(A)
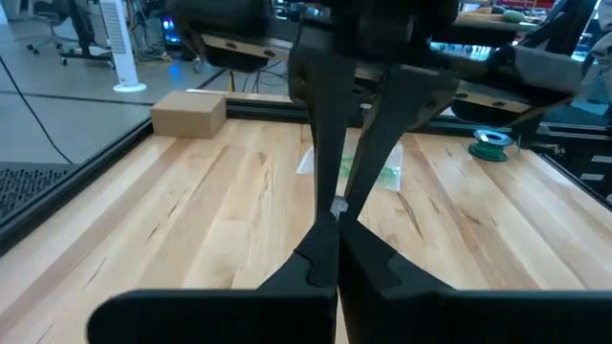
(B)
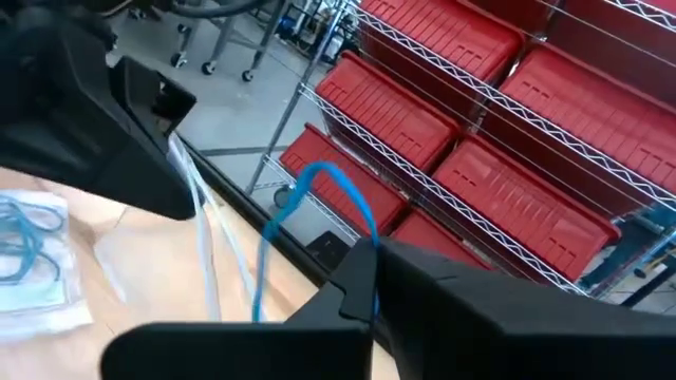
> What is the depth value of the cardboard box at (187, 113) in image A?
0.532 m
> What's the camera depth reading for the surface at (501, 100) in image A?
0.157 m
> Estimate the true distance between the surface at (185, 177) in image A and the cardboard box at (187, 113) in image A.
0.144 m
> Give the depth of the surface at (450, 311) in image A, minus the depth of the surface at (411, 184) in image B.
-1.223 m
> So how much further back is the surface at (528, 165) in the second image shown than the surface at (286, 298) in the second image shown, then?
0.763 m
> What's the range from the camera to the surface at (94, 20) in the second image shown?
0.143 m
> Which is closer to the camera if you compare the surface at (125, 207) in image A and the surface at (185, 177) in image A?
The surface at (125, 207) in image A
